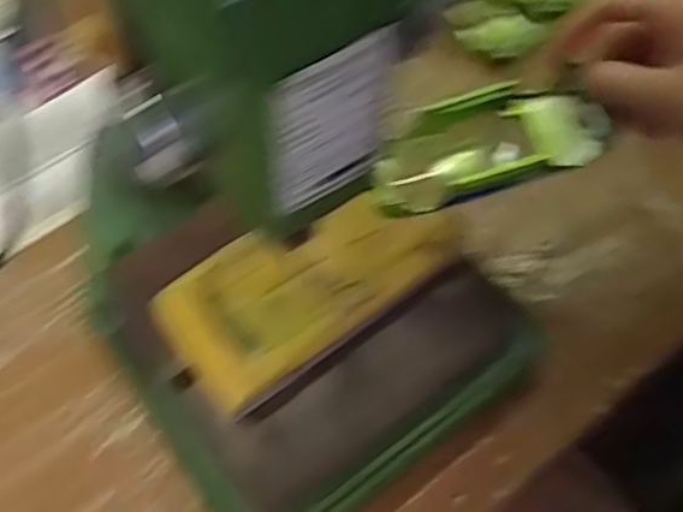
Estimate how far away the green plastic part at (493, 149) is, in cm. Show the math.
Opposite edges: (373, 184), (607, 114)
True size ≈ 13.3 cm
Size in pixels = √((607 − 373)² + (184 − 114)²) = 244 px
Focal length ≈ 700 px
Depth = focal length × true size / size in pixels = 700 × 13.3 / 244 = 38.2 cm
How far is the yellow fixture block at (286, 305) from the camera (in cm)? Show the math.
Opposite edges: (201, 389), (437, 213)
True size ≈ 16.5 cm
Size in pixels = √((437 − 201)² + (389 − 213)²) = 294 px
Depth = focal length × true size / size in pixels = 700 × 16.5 / 294 = 39.3 cm
